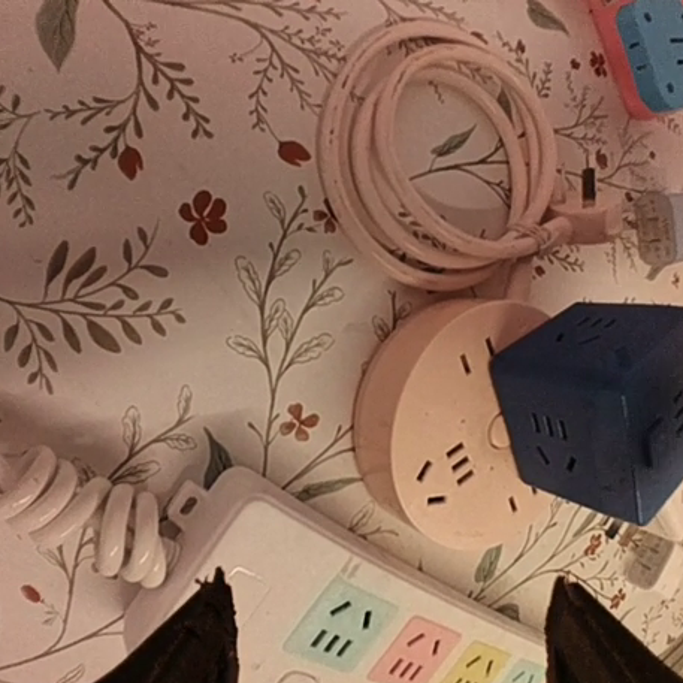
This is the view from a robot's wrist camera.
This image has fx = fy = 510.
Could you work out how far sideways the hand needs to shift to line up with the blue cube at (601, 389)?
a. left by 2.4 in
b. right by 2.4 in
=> b
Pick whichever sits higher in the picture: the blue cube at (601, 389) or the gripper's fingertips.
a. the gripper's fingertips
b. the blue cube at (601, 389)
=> b
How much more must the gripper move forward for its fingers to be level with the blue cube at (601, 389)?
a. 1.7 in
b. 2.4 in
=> b
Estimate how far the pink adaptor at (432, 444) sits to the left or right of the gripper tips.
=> right by 0.6 in
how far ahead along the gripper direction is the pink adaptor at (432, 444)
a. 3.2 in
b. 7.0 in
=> a
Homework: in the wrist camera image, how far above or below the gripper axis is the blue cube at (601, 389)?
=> up by 0.6 in
